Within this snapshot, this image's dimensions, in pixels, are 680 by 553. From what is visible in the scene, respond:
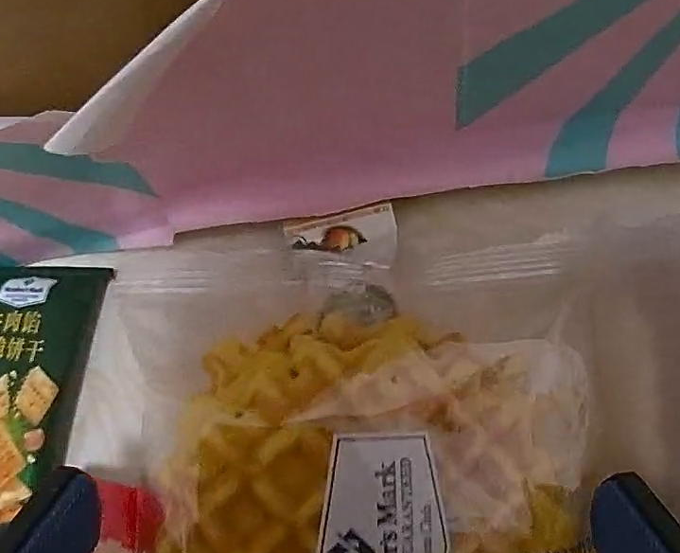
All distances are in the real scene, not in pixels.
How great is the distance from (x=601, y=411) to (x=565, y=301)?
3.0 centimetres

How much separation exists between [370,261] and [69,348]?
0.285 feet

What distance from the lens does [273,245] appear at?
0.159 m

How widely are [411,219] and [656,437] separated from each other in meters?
0.086

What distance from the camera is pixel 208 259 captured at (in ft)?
0.531

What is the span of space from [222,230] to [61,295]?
0.173 ft

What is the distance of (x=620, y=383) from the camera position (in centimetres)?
13.0

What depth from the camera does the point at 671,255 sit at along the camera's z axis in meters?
0.141

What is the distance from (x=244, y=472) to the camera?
10.6 centimetres

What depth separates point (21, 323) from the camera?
6.09 inches

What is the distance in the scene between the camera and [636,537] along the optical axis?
0.083 m

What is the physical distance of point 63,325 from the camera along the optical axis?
154 mm

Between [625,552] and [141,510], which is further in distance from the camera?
[141,510]

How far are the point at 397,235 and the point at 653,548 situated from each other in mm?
102

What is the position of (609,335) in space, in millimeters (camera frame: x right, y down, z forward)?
(68, 14, 135)

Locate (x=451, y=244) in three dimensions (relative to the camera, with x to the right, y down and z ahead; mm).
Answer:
(29, -9, 152)

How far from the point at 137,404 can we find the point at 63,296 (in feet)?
0.131

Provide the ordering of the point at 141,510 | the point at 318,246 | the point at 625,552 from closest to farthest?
the point at 625,552
the point at 141,510
the point at 318,246

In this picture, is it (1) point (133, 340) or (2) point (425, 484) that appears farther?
(1) point (133, 340)

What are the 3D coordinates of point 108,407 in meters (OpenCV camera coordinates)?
(-0.066, 0.036, 0.153)

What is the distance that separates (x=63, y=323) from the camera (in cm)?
15.4

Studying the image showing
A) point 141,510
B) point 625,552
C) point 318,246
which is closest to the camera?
point 625,552
